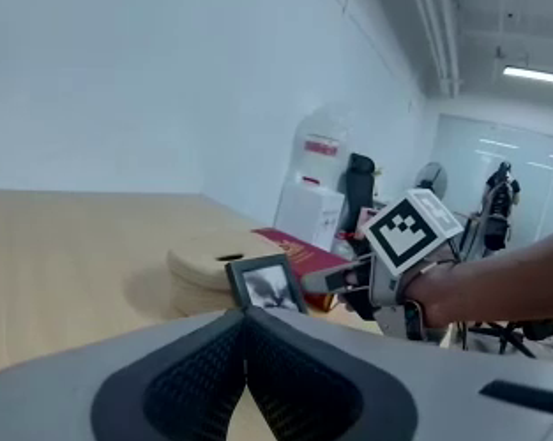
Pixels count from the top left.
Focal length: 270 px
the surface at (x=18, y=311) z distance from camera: 0.8 feet
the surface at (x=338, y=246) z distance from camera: 6.8 feet
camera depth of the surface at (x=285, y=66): 4.2 feet
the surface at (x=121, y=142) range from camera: 2.6 feet
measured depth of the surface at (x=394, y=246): 0.9 feet
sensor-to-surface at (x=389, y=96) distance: 8.9 feet
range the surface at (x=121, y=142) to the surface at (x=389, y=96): 9.4 feet
